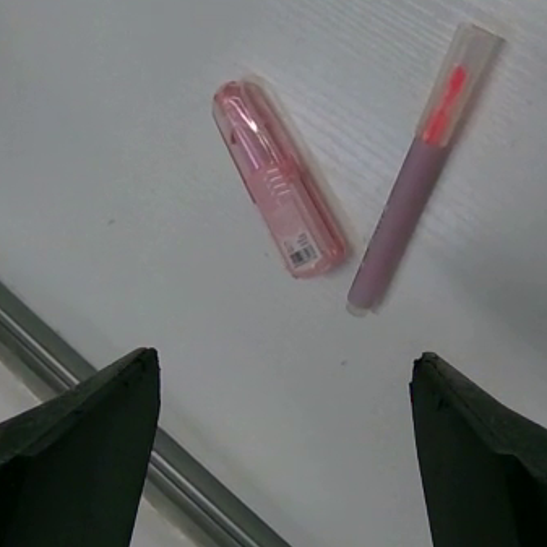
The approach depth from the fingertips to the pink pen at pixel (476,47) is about 11 centimetres.
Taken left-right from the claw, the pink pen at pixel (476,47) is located 6 centimetres right.
